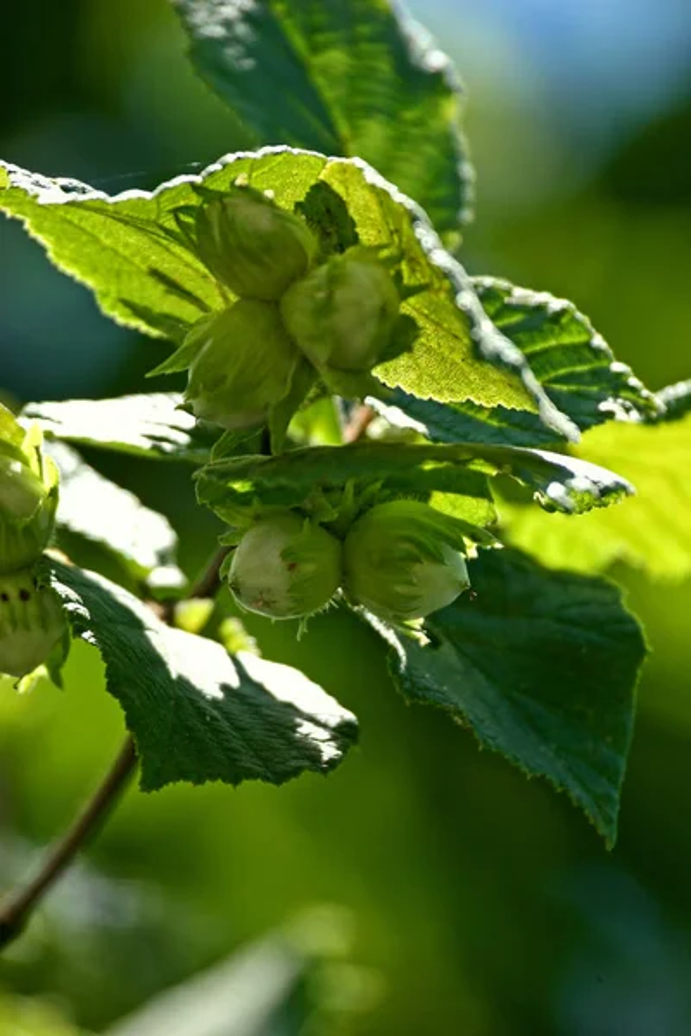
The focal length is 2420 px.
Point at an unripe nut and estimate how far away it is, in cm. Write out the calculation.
Location: (403, 562)
Edge pixels: (344, 544), (469, 581)
Span in pixels = sqrt((469 - 344)**2 + (581 - 544)**2) = 130 px
Real span ~ 1.9 cm
Distance from the camera = focal length * real span / span in pixels = 2420 * 1.9 / 130 = 35.4 cm
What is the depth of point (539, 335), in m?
0.38
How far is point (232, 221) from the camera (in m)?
0.34
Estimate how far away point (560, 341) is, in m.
0.38
